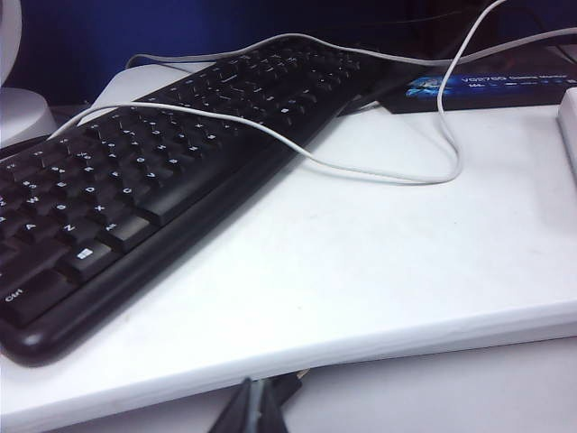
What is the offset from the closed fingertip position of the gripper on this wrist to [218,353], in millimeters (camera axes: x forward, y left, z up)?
(81, 24, -20)

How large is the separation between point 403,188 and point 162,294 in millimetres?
165

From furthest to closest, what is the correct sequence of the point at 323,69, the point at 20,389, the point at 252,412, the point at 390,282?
the point at 323,69 → the point at 390,282 → the point at 20,389 → the point at 252,412

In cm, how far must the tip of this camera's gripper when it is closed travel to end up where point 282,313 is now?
9.7

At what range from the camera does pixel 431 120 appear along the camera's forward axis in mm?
354

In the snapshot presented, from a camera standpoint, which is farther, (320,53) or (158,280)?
(320,53)

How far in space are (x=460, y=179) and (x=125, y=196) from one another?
0.692 feet

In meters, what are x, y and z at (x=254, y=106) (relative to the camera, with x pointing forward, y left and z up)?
(0.308, 0.031, 0.083)

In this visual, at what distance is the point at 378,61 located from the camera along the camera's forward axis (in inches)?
16.64

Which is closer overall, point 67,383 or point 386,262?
point 67,383

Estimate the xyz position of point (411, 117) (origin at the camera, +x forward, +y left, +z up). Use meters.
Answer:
(0.358, -0.101, 0.087)

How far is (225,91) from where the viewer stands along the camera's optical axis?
32.7cm

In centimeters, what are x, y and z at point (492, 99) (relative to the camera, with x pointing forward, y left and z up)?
(38.1, -18.2, 10.9)

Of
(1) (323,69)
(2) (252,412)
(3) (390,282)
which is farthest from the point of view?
(1) (323,69)

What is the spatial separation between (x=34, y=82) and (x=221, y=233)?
454 millimetres

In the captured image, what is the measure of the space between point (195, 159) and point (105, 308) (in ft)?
0.341

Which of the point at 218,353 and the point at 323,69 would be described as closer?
the point at 218,353

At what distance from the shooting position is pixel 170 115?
0.957ft

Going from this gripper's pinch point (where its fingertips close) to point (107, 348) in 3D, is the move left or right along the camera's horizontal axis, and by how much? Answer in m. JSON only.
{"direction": "left", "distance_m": 0.072}

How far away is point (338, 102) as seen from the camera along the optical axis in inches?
13.93

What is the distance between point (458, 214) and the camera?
248mm

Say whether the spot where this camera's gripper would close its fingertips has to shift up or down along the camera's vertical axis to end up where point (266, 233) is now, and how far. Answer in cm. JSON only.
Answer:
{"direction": "up", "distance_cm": 2.9}

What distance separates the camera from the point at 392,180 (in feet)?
0.915

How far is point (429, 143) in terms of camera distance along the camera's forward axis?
31.9cm

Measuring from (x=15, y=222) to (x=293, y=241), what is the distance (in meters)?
0.139

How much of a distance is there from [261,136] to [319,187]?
0.053m

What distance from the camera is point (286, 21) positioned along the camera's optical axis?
517 millimetres
